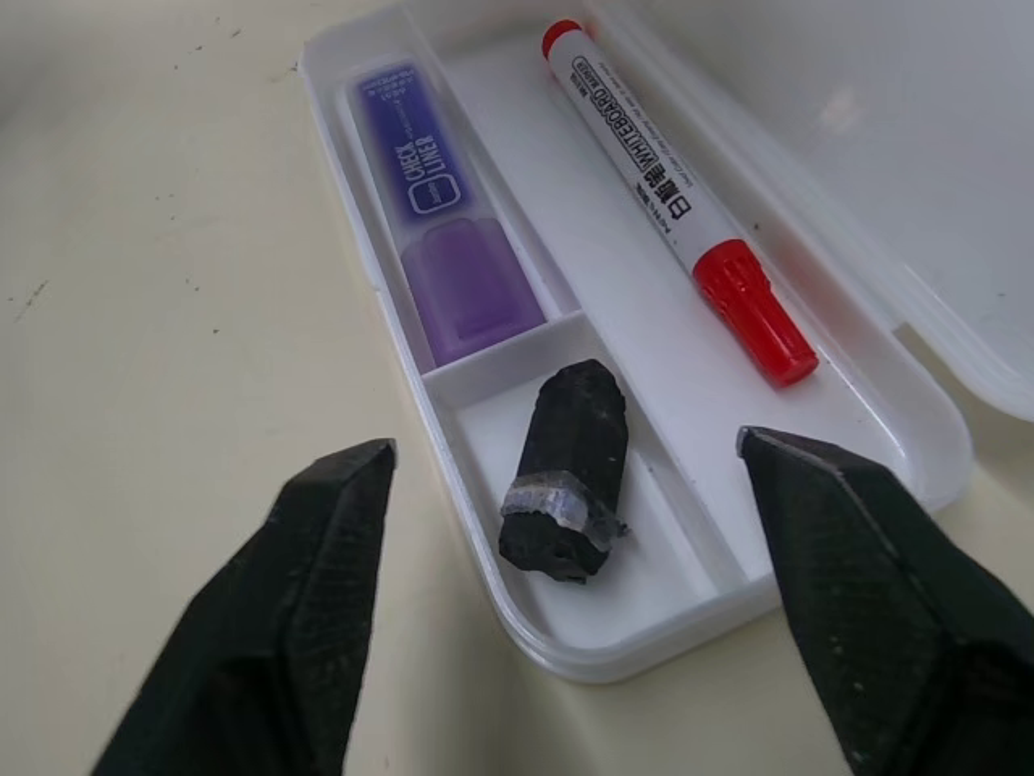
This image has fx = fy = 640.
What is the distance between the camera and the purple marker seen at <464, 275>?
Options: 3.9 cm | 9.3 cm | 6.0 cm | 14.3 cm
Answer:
14.3 cm
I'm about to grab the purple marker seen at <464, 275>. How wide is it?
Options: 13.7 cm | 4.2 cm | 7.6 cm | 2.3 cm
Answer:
2.3 cm
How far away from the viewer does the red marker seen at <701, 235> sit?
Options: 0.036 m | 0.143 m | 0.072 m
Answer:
0.143 m
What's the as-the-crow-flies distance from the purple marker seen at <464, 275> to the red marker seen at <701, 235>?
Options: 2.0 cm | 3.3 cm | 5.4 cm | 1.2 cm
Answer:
5.4 cm
